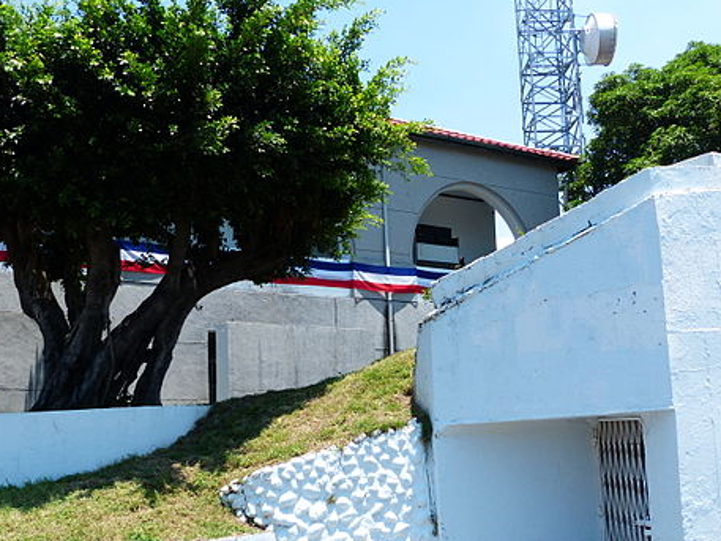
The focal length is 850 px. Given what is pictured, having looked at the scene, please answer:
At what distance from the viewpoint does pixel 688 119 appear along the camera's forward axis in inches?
678

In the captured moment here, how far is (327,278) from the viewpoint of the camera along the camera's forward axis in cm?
1604

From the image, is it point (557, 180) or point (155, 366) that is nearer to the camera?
point (155, 366)

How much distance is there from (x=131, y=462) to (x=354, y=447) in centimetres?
246

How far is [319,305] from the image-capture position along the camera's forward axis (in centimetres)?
1594

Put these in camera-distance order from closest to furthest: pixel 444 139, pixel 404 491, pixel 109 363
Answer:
pixel 404 491
pixel 109 363
pixel 444 139

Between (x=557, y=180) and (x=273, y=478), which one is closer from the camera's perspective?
(x=273, y=478)

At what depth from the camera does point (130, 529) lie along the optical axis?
7.57 m

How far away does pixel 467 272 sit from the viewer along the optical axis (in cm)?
946

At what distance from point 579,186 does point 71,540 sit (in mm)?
14614

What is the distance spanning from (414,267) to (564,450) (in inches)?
382

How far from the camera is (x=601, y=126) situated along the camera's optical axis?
19.3 metres

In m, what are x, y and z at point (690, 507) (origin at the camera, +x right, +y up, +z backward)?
(2.67, -1.92, -6.73)

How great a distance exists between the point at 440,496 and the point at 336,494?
1.03 metres

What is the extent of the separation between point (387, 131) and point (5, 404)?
6.70 metres

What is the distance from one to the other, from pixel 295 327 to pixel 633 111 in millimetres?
9243

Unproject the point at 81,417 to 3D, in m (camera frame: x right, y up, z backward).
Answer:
(-3.03, -1.60, -9.25)

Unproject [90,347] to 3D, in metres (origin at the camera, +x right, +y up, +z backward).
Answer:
(-3.32, -0.96, -10.55)

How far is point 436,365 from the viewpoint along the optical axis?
8631mm

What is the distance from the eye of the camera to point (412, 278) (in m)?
17.0

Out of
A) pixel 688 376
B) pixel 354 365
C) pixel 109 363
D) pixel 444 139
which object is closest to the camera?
pixel 688 376

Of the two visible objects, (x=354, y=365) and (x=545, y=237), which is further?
(x=354, y=365)

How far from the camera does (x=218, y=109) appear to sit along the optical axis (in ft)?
31.2
